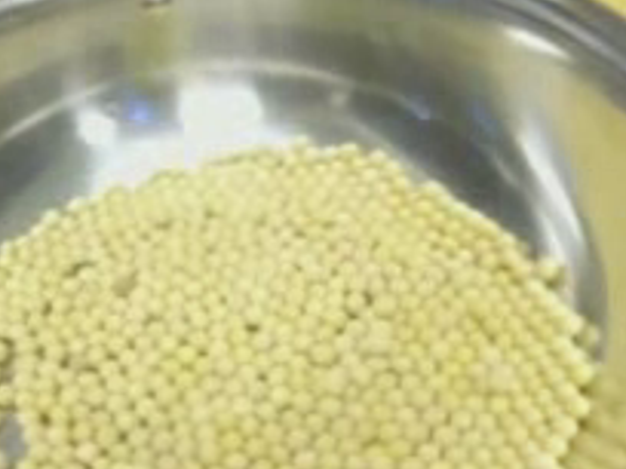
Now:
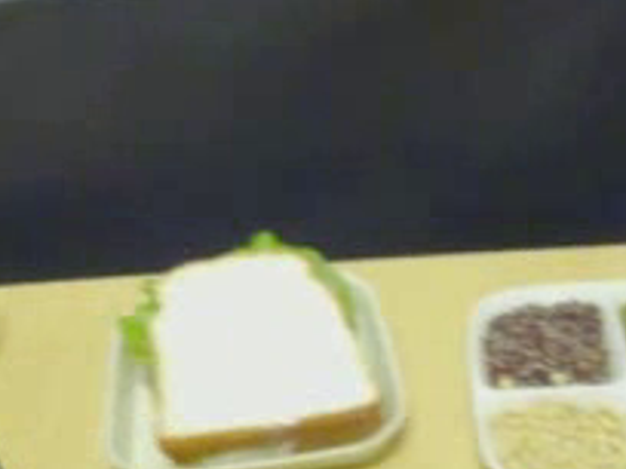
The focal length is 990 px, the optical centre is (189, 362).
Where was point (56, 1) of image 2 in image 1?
out of view
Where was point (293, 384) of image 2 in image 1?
out of view
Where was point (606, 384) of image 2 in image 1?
out of view
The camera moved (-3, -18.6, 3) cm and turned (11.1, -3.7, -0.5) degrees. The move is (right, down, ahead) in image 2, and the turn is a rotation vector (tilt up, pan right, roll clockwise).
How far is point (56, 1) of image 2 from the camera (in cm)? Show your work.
Same point in image 1: out of view, so can't triangulate
Depth by eye ≈ 60.9 cm
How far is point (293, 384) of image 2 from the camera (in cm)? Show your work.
Same point in image 1: out of view, so can't triangulate
Depth by eye ≈ 46.6 cm
